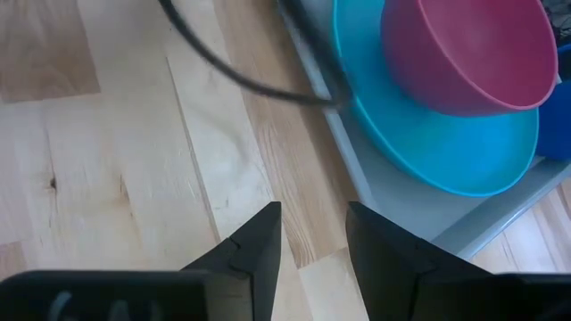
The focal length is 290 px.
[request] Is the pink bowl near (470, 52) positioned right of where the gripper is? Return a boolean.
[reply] true
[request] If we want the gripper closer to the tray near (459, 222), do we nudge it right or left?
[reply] right
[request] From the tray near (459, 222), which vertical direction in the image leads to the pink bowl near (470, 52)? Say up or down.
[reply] up
